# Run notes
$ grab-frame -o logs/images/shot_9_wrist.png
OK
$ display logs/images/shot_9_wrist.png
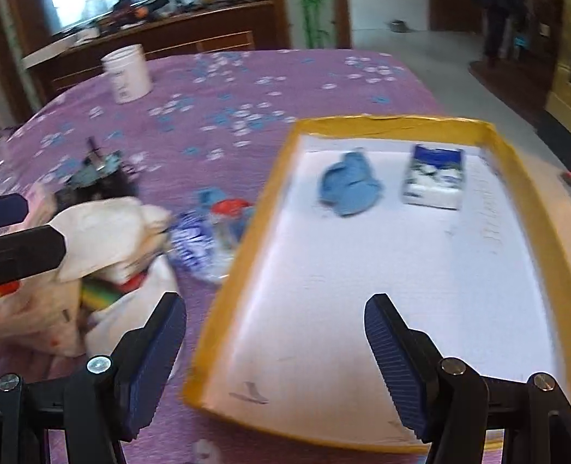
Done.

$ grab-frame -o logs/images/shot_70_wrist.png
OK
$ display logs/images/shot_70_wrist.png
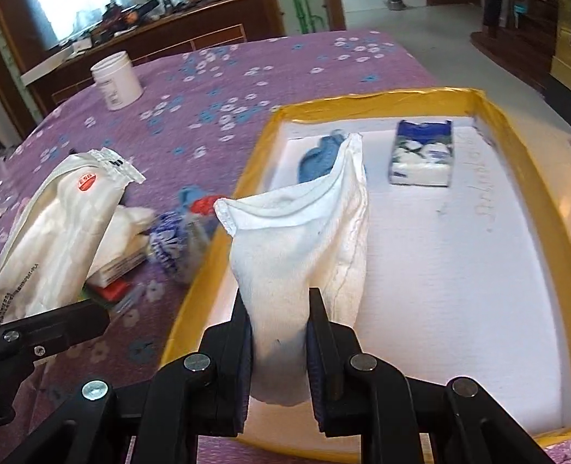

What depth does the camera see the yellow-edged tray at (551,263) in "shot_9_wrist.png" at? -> 0.191 metres.
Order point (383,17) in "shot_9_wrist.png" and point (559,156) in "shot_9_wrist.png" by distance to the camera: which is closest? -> Point (559,156) in "shot_9_wrist.png".
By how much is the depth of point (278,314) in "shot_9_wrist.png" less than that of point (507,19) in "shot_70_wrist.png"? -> 1.900 metres.
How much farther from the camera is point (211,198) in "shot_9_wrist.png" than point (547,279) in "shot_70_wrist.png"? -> 0.125 metres.
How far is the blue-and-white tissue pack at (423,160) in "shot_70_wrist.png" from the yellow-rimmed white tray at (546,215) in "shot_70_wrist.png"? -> 0.111 metres.
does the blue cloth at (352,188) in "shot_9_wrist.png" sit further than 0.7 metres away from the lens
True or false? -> False.
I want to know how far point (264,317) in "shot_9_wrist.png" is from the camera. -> 0.235 metres.
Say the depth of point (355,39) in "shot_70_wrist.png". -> 0.610 metres.
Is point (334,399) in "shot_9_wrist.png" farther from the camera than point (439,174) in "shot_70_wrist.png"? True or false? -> False.
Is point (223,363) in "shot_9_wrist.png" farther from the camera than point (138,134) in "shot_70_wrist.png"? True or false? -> False.
